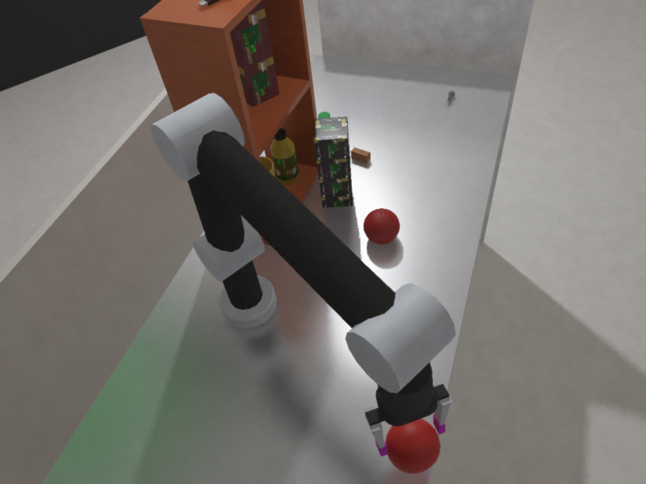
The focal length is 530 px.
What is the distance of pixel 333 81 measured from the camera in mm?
1621

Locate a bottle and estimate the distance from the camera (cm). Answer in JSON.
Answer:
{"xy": [284, 158], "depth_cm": 125.3}

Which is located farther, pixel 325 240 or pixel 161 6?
pixel 161 6

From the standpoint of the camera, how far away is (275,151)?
1245 mm

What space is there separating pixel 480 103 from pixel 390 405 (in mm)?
1063

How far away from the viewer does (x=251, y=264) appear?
995 millimetres

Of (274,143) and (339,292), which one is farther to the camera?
(274,143)

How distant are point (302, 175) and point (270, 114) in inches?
10.67

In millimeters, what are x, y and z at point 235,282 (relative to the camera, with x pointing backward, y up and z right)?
(-993, -76, -164)

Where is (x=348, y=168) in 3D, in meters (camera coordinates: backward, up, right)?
(-1.178, 0.164, 0.056)

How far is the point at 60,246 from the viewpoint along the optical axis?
44.84 inches

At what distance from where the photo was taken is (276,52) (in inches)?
44.71

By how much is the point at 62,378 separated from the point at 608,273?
6.419ft

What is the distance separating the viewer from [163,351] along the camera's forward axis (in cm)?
105.6

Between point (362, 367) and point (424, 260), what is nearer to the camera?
point (362, 367)

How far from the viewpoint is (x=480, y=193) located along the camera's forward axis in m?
1.259

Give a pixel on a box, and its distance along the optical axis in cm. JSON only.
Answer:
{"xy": [333, 161], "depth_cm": 116.4}

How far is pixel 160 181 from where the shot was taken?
143.2cm

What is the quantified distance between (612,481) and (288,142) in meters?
1.413

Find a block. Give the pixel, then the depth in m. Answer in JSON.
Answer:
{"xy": [360, 155], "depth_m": 1.352}
